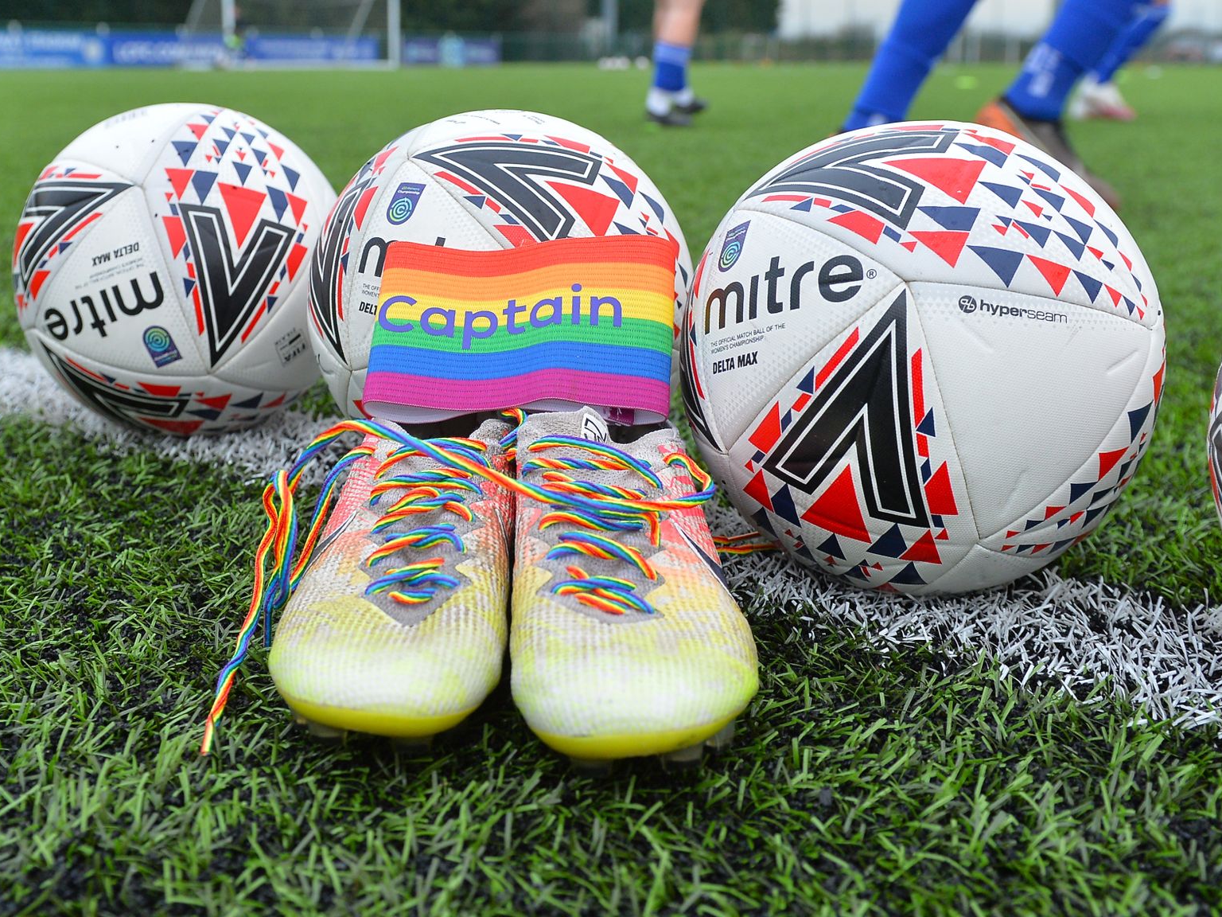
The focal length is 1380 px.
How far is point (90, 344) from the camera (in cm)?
80.2
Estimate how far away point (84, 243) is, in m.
0.800
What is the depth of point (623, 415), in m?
0.683
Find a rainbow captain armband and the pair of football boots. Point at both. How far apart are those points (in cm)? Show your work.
Rainbow captain armband: at (526, 330), depth ≈ 68.1 cm
Pair of football boots: at (500, 590), depth ≈ 58.3 cm
Offset across the image ≈ 11.9 cm
Depth offset = 68.1 - 58.3 = 9.8 cm
Total distance = √(offset across the image² + depth offset²) = √(11.9² + 9.8²) = 15.4 cm
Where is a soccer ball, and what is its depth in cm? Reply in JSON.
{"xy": [922, 357], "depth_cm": 61.3}
